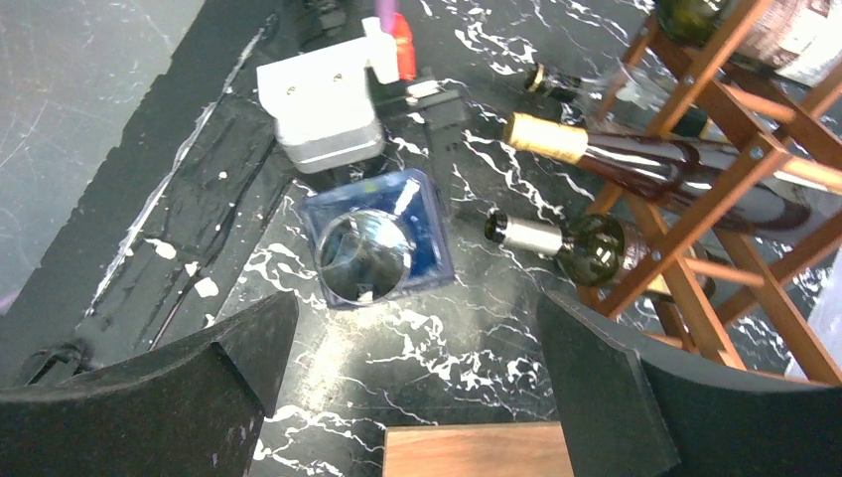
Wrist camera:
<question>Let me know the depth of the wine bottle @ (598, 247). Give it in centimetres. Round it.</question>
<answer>41 centimetres.</answer>
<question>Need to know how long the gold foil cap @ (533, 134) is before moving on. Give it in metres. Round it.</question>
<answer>0.07 metres.</answer>
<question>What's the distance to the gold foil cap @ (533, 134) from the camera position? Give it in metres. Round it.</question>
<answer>0.35 metres.</answer>
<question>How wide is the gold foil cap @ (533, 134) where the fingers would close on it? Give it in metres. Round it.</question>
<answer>0.03 metres.</answer>
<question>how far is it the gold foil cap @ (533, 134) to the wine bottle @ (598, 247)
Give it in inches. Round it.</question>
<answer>5 inches.</answer>
